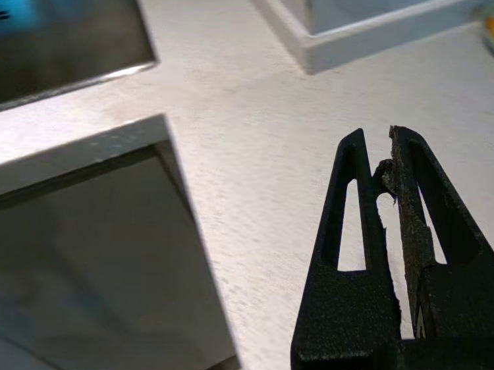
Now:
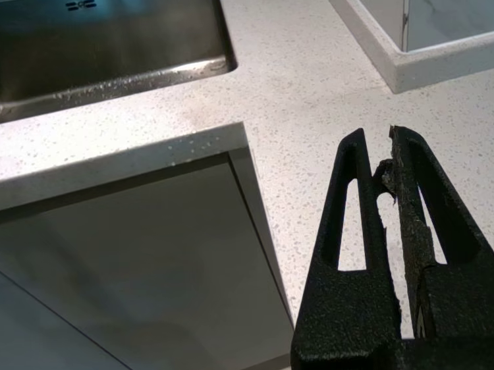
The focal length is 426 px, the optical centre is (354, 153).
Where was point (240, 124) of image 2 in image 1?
[162, 115]
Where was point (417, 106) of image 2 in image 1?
[331, 84]
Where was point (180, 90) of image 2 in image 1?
[100, 89]
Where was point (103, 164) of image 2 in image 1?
[24, 166]
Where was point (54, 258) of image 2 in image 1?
out of view
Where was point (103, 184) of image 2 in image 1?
[27, 186]
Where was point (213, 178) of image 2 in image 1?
[143, 173]
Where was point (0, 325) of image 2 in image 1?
out of view
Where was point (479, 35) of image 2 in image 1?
[382, 15]
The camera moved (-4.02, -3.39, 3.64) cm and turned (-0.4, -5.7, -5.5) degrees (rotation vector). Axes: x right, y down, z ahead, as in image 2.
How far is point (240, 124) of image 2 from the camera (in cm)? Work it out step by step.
In image 1: (162, 115)
Lens distortion: small
Without the rotation = (162, 115) rotated by (0.4, 5.7, 5.5) degrees = (215, 98)
Parallax in y = 98 - 124 = -26 px
Pixels from centre = 98 - 153 = -55 px
Depth = (focal length × move down - pixels from centre × move ahead) / parallax = (426 × (-3.39) - (-55) × 3.64) / (-26) = (-1444.14 - (-200.2)) / (-26) = -1243.94 / (-26) = 47.8 cm
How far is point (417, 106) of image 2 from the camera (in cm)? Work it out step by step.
In image 1: (331, 84)
Lens distortion: small
Without the rotation = (331, 84) rotated by (0.4, 5.7, 5.5) degrees = (380, 81)
Parallax in x = 380 - 417 = -37 px
Pixels from centre = 380 - 354 = 26 px
Depth = (focal length × move right - pixels from centre × move ahead) / parallax = (426 × (-4.02) - 26 × 3.64) / (-37) = (-1712.52 - 94.64) / (-37) = -1807.16 / (-37) = 48.8 cm
